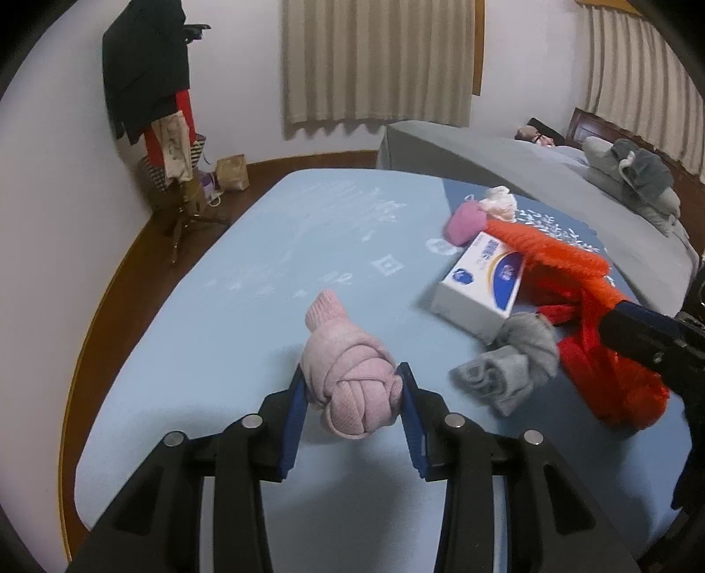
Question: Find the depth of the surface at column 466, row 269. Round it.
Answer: 19 centimetres, roughly.

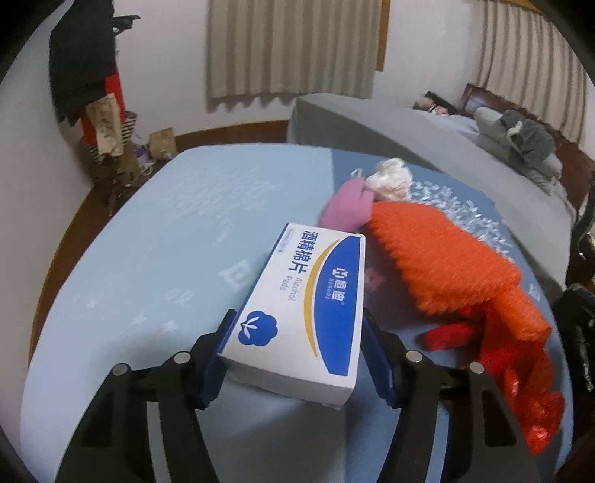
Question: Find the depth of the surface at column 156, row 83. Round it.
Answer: 114 centimetres, roughly.

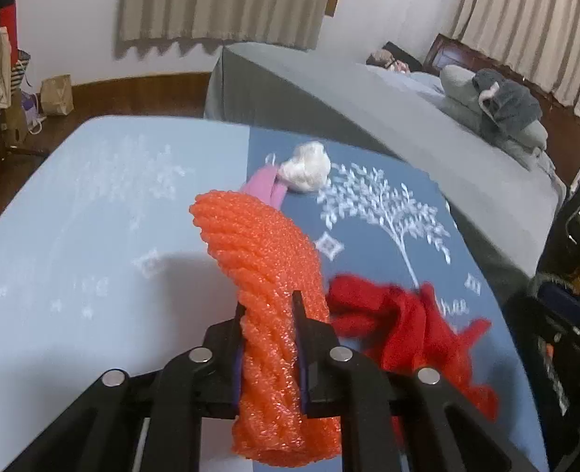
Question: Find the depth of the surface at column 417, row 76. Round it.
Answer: 205 centimetres, roughly.

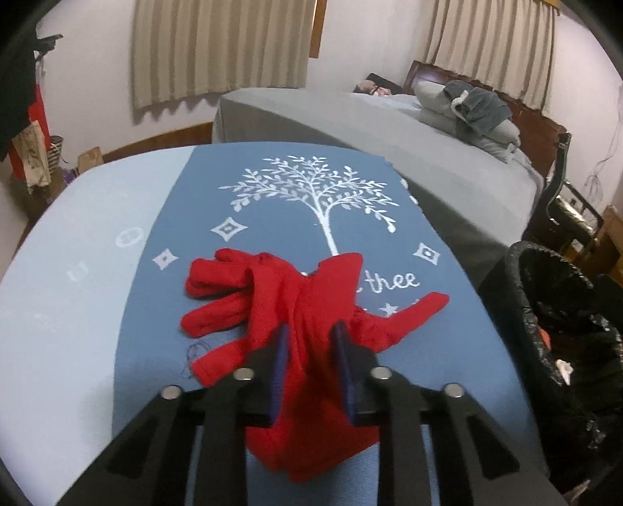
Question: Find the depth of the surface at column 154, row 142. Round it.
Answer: 150 centimetres, roughly.

